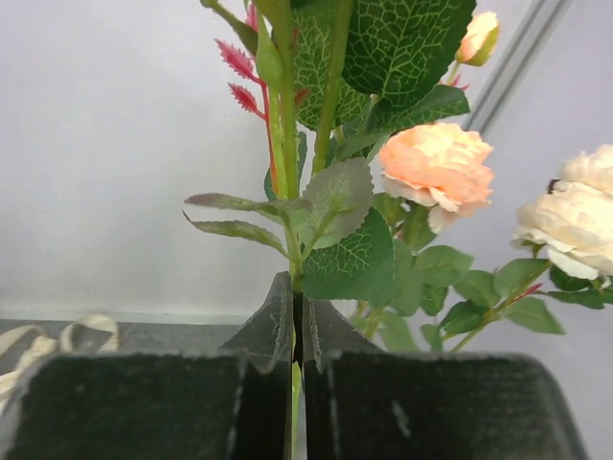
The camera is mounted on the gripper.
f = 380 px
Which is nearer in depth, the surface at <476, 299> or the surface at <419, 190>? The surface at <419, 190>.
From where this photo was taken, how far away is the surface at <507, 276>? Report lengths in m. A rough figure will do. 0.26 m.
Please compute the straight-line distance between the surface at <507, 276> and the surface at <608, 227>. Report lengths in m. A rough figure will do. 0.07 m.
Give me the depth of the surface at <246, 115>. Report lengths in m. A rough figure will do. 0.50 m.
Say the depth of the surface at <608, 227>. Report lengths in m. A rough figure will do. 0.23 m.
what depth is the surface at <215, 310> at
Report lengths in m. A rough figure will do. 0.73 m.
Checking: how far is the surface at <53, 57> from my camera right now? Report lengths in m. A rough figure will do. 0.41 m.
